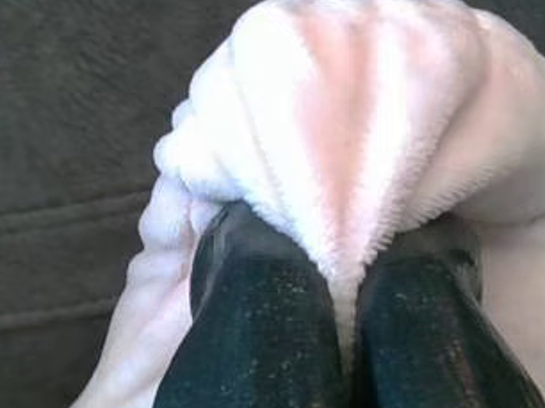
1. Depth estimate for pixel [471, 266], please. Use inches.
3.2 inches
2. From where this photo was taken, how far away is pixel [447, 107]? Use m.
0.085 meters
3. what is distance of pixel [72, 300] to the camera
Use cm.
22.7 centimeters
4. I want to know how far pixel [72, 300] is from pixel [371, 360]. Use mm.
179 millimeters
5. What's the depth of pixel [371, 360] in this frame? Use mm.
64 millimeters
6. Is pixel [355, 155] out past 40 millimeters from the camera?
yes
